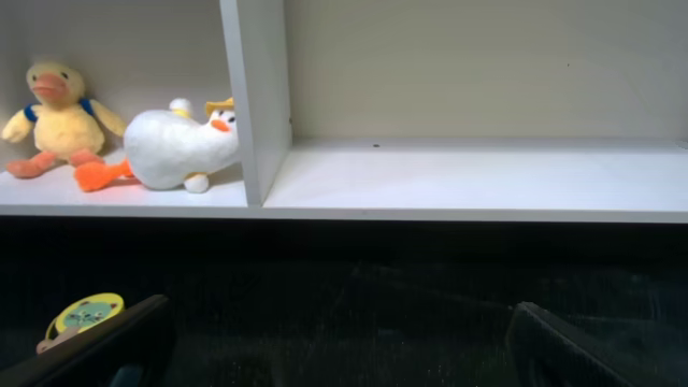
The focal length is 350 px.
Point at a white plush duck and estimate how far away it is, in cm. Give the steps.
Pixel: (177, 149)
Edge pixels: (156, 111), (156, 188)
Apparent size = 188 - 111 = 77 px
True size ~ 7.5 cm
Distance = focal length * true size / apparent size = 350 * 7.5 / 77 = 34.1 cm
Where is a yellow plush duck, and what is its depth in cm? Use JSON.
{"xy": [70, 138], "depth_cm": 39.3}
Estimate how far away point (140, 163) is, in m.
0.334
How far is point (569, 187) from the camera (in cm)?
34.5
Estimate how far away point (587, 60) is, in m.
0.420
